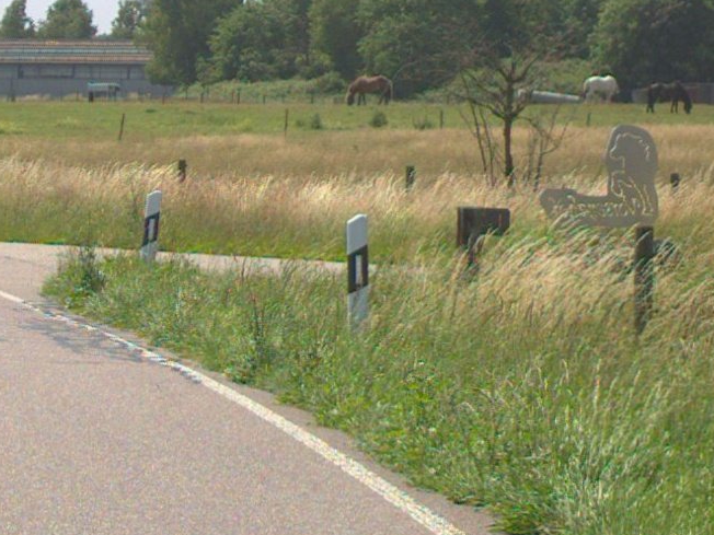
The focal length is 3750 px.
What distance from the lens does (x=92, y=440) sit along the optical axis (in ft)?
64.7

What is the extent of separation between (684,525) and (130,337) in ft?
54.6

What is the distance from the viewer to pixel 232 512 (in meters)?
16.2

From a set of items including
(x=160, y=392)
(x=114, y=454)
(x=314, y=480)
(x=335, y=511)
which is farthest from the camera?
(x=160, y=392)

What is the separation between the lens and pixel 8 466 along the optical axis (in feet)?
59.0

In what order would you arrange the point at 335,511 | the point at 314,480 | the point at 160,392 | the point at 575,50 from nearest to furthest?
the point at 335,511, the point at 314,480, the point at 160,392, the point at 575,50

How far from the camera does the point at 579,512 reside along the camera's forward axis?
14.4 m

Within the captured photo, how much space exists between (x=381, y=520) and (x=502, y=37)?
105ft

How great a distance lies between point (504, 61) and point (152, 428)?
27.6 m

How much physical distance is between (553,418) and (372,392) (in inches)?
73.7

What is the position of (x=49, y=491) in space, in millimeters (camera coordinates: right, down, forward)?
(-1378, 1002, 16821)

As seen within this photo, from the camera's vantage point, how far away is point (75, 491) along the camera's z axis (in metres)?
16.9

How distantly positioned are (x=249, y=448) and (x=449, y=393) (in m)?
1.31

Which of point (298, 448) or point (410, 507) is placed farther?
point (298, 448)

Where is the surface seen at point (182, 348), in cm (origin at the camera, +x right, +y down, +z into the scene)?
(-128, 59, 2759)

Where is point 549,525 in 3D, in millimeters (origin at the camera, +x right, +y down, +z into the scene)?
(754, 1010, 14915)

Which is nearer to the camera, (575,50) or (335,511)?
(335,511)

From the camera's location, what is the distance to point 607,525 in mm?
14090

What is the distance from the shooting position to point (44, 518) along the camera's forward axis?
1566cm

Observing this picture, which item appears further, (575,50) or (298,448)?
(575,50)

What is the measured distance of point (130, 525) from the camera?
15.4m

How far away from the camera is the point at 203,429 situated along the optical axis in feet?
68.4

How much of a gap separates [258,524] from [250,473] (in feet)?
8.04
